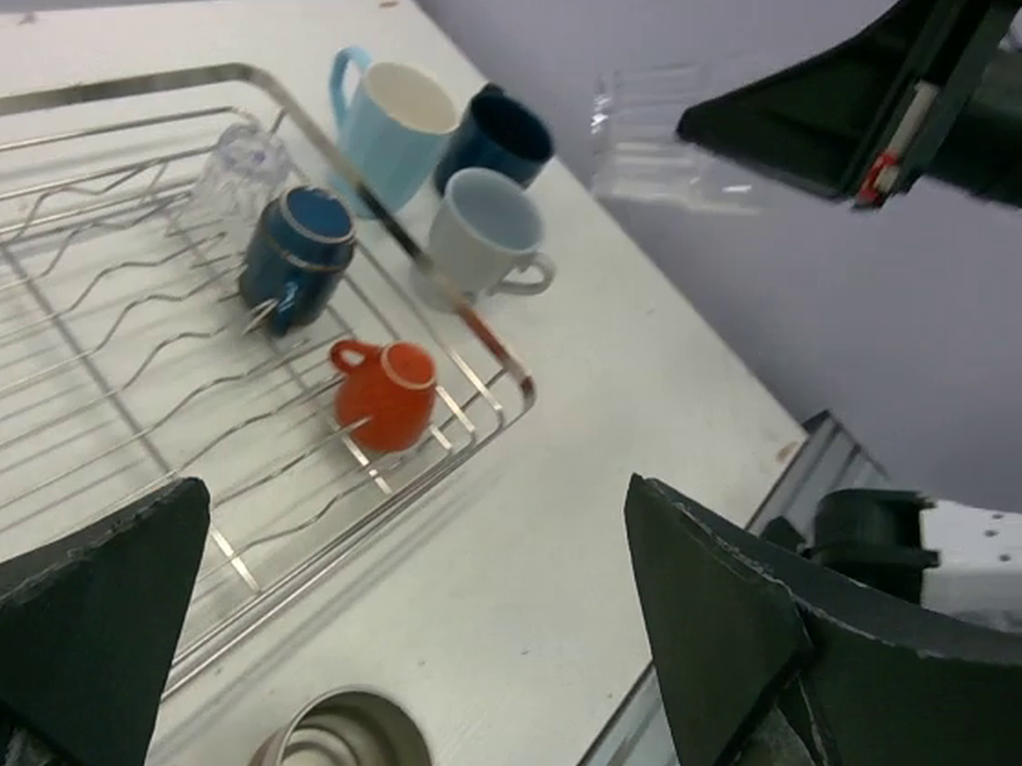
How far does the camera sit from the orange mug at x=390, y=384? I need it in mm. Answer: Looking through the camera, the orange mug at x=390, y=384 is about 441 mm away.
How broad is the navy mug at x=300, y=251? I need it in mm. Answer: The real-world width of the navy mug at x=300, y=251 is close to 60 mm.
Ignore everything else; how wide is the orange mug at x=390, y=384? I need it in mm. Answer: A grasp on the orange mug at x=390, y=384 requires a jaw opening of about 66 mm.
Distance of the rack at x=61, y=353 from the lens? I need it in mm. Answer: Seen from the camera, the rack at x=61, y=353 lies at a depth of 438 mm.
